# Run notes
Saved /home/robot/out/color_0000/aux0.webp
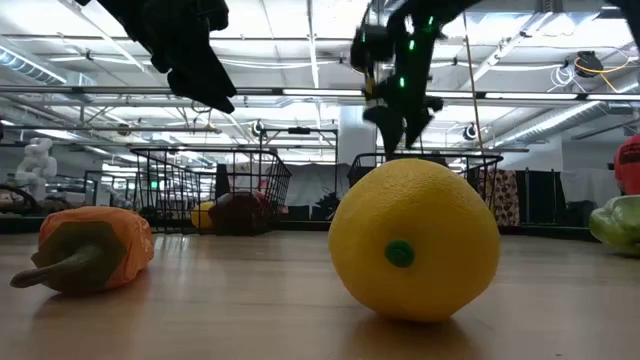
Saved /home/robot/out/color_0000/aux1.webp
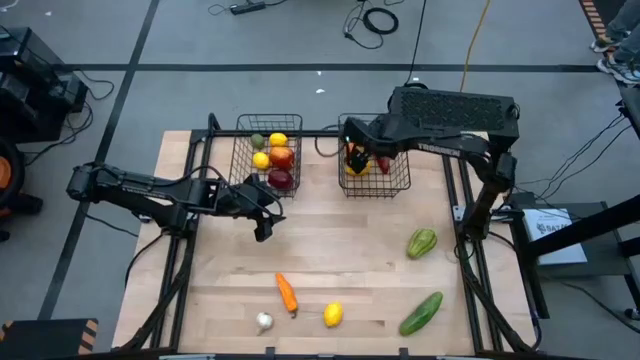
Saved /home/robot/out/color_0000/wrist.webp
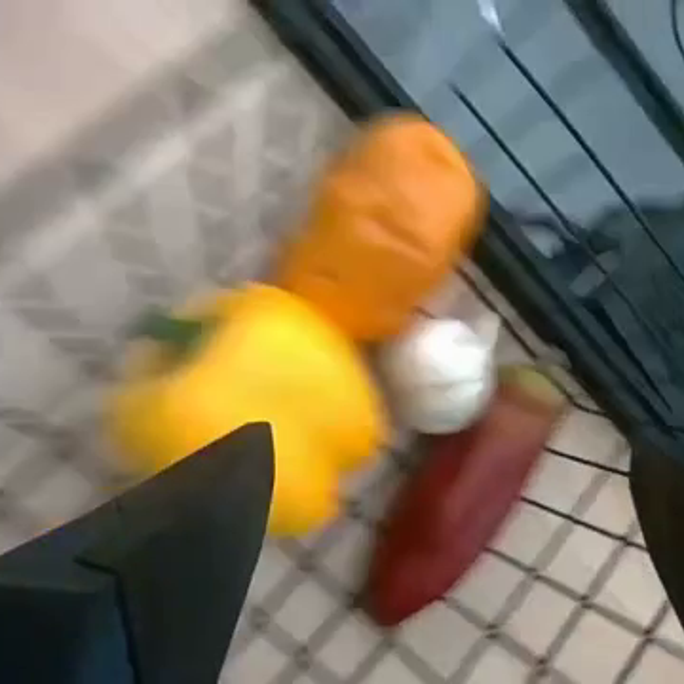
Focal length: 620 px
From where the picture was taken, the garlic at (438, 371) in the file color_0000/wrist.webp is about twenty-three centimetres away.
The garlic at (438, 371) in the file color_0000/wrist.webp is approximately four centimetres in width.
